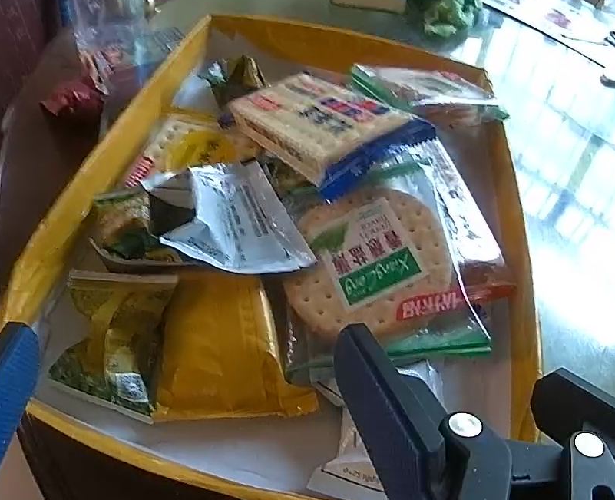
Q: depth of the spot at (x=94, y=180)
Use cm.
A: About 22.6cm from the camera.
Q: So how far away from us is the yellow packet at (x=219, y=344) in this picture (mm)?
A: 188mm.
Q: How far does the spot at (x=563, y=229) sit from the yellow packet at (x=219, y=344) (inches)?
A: About 10.4in.
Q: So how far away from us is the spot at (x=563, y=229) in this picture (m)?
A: About 0.314m from the camera.
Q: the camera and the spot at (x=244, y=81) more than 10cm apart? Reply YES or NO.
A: YES.
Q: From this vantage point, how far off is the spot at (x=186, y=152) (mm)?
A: 262mm or so.
